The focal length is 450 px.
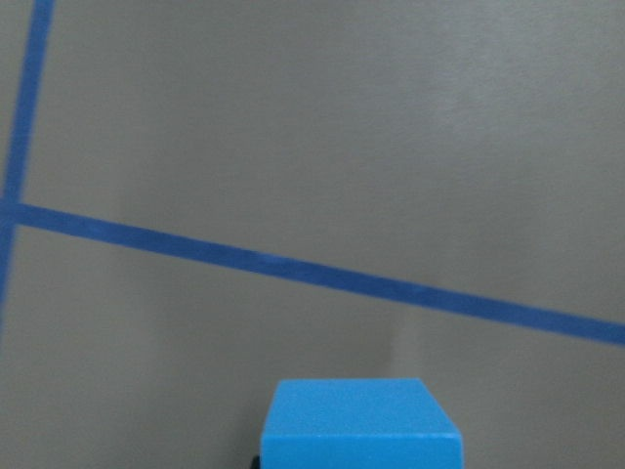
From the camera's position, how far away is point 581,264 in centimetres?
20.9

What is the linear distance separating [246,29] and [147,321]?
0.146 m

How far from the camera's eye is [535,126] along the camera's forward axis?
21.1 cm

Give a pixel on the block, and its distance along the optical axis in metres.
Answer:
(362, 426), 0.124 metres

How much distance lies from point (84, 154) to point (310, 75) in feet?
0.374

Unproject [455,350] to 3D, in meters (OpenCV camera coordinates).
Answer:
(0.066, 0.055, 0.209)

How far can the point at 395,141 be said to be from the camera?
0.212 metres

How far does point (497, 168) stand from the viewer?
0.211m

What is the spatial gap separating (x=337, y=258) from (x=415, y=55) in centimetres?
10.3

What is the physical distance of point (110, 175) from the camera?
0.704 feet

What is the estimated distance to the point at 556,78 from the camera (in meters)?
0.211

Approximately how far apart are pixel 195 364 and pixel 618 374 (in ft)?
0.645

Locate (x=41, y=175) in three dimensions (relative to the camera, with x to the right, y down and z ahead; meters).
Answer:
(-0.130, -0.028, 0.215)

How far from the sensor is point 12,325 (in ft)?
0.701

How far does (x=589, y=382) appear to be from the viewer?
20.8 cm
